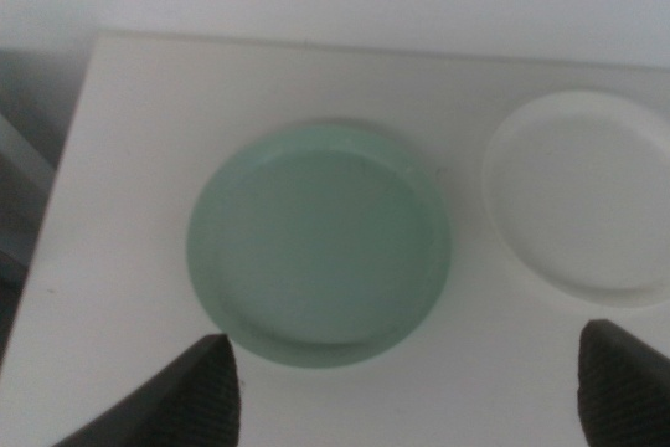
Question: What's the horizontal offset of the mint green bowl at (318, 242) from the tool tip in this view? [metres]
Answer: Roughly 0.061 m to the left.

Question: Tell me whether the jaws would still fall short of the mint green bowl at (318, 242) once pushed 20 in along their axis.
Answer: No.

